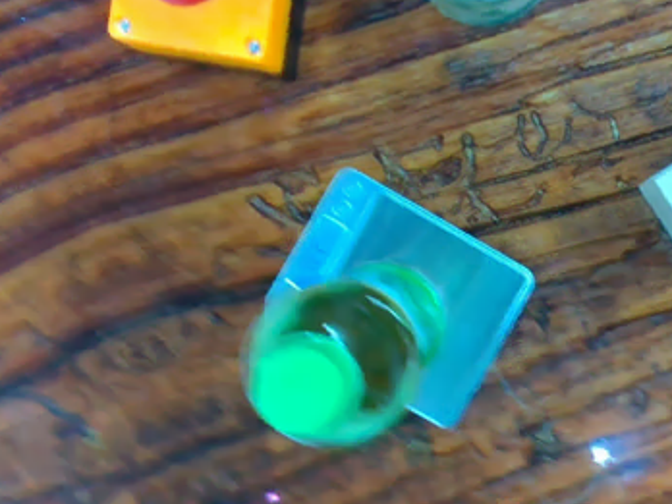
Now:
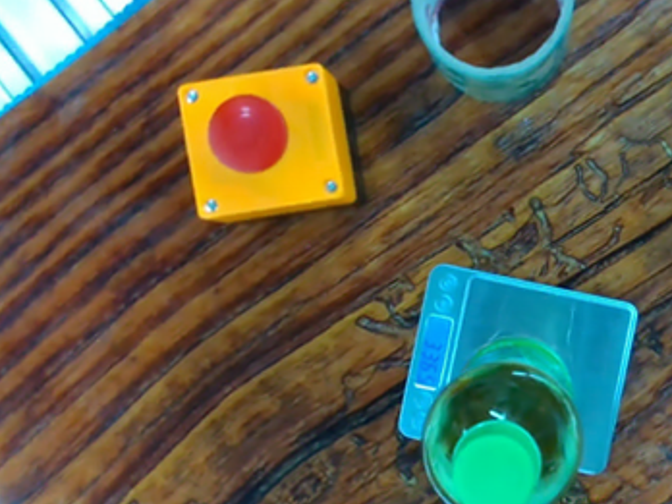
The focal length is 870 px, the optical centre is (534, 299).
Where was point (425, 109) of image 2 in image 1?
[385, 4]
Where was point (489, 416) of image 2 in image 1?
[322, 329]
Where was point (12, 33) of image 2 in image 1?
out of view
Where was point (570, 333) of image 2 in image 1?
[458, 279]
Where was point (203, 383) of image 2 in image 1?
[70, 209]
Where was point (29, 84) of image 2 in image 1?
out of view
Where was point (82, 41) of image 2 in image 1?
out of view
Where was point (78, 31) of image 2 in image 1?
out of view
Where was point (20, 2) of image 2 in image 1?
out of view
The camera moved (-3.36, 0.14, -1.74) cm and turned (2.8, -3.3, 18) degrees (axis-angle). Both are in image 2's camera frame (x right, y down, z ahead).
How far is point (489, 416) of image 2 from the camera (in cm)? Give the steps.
Match in image 1: (322, 329)
Lens distortion: small
Corrected for the turn = (322, 329) rotated by (-2.8, 3.3, -18) degrees = (399, 426)
Shift in x = 399 - 489 = -90 px
Pixels from centre = 399 - 534 = -135 px
Depth = (focal length * move right - pixels from centre * move ahead) / shift = (870 * (-3.36) - (-135) * (-1.74)) / (-90) = (-2923.2 - 234.9) / (-90) = -3158.1 / (-90) = 35.1 cm
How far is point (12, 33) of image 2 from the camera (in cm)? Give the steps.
Match in image 1: out of view, so can't triangulate
Depth by eye ≈ 53.1 cm
